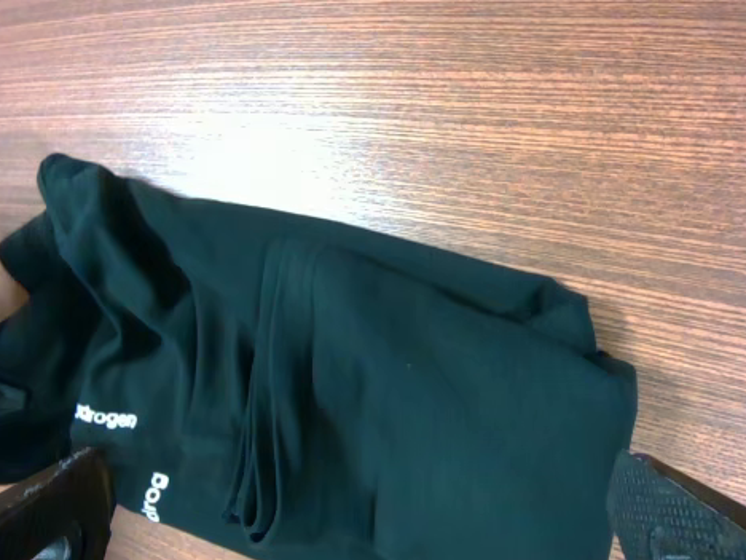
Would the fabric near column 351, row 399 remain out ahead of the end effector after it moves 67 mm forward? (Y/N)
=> Y
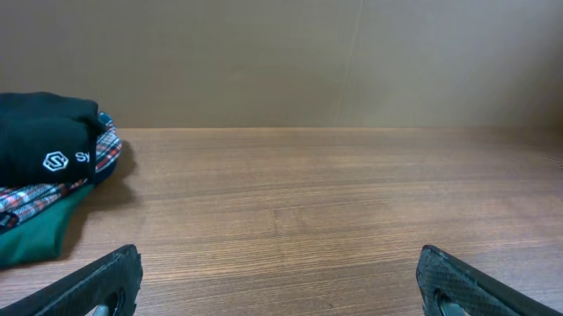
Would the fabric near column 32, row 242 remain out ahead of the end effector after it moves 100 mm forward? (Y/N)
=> Y
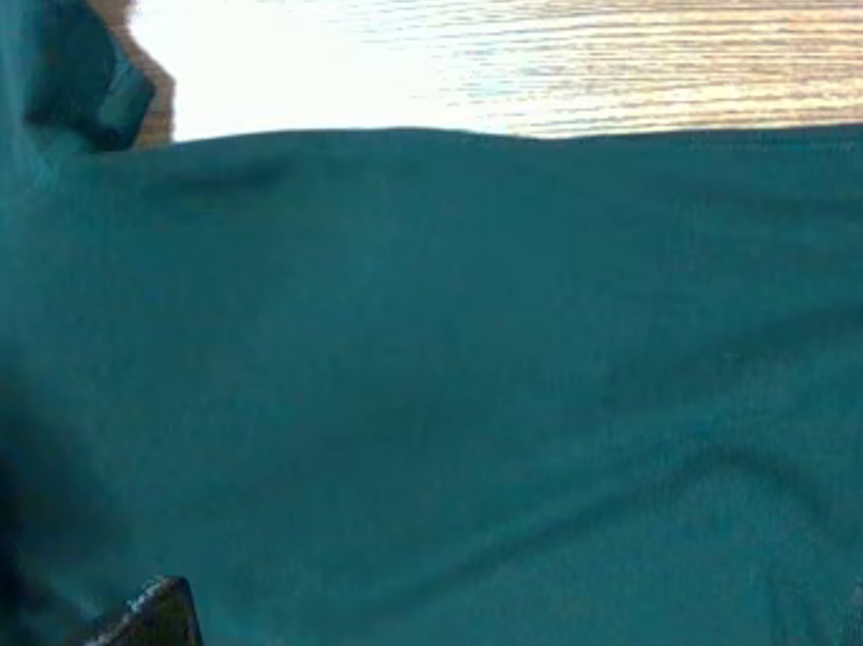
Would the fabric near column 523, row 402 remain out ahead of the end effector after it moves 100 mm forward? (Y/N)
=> Y
